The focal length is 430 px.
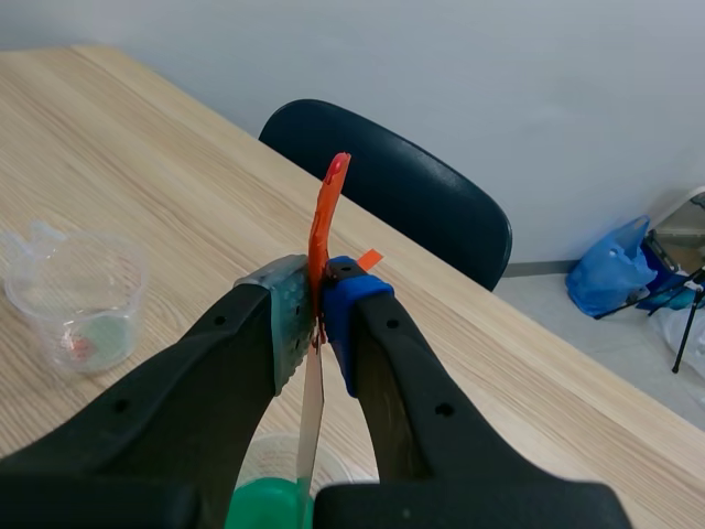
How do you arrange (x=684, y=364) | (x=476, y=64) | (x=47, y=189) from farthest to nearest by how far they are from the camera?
1. (x=684, y=364)
2. (x=476, y=64)
3. (x=47, y=189)

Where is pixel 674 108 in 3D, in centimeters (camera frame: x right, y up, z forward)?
(97.7, 47.3, 131.3)

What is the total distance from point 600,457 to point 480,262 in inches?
10.34

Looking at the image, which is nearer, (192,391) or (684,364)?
(192,391)

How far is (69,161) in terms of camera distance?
0.53 m

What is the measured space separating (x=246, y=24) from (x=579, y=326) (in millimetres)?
1624

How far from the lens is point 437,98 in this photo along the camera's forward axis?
1.05m

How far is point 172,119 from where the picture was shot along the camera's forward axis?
0.66m

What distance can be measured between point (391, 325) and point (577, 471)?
42.2cm

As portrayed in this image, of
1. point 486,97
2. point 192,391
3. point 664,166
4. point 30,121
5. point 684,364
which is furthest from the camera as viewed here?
point 684,364

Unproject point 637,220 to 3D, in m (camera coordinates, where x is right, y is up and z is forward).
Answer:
(1.119, 0.163, 1.713)

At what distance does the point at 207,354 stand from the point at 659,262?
80.87 inches

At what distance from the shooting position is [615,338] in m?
1.75

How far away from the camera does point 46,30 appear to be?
2.376 ft

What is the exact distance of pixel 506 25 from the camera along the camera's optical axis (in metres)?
0.96

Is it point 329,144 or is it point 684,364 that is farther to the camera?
point 684,364

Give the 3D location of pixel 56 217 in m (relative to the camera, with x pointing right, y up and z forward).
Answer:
(-0.326, 0.047, 0.459)

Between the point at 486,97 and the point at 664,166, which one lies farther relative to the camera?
the point at 664,166

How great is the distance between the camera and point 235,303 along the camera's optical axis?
0.307 ft

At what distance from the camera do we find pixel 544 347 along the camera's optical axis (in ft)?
1.70

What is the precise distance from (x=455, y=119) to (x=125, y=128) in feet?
2.61

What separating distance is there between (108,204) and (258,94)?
1.704 ft

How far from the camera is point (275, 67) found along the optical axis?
0.89 meters
